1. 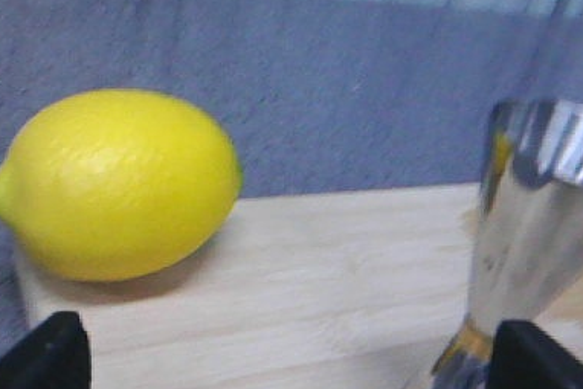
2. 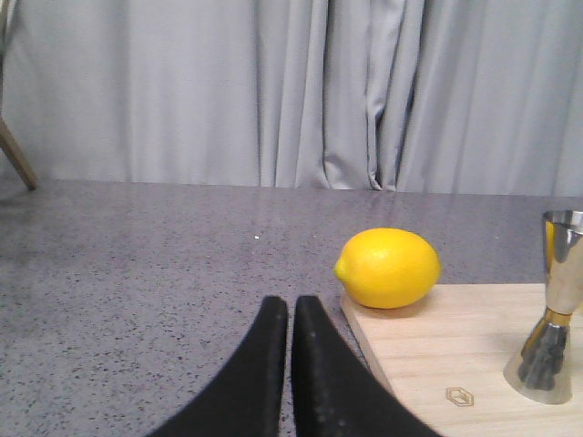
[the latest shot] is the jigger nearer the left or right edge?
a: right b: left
a: right
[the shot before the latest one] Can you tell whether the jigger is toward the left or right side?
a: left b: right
b: right
